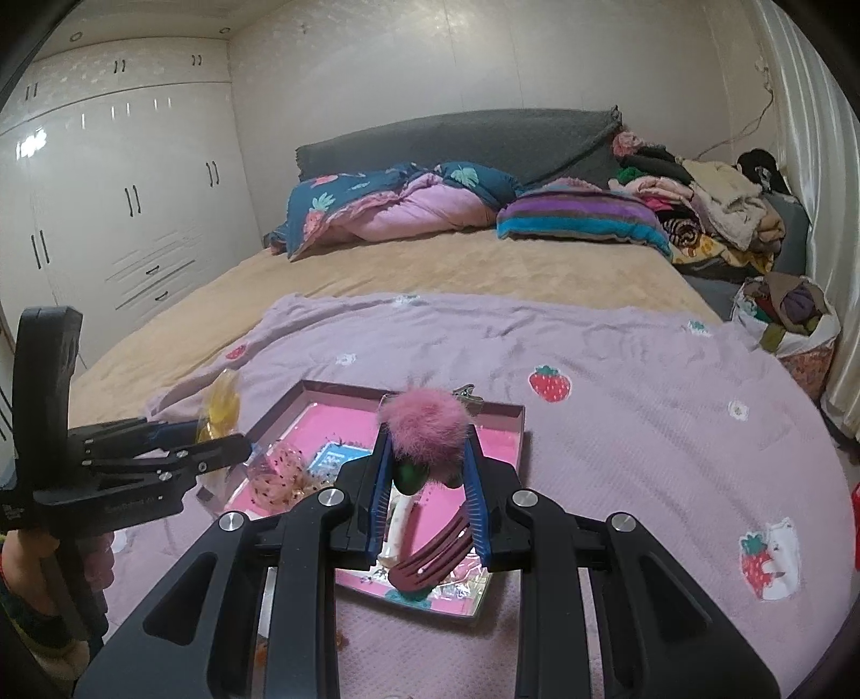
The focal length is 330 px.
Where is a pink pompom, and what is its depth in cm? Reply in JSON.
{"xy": [428, 421], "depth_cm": 11.9}
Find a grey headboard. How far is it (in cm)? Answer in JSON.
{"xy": [538, 147], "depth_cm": 156.3}
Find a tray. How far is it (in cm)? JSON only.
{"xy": [329, 421], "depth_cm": 41.5}
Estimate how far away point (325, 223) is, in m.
1.215
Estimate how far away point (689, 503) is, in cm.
21.6
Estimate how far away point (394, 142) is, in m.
1.805
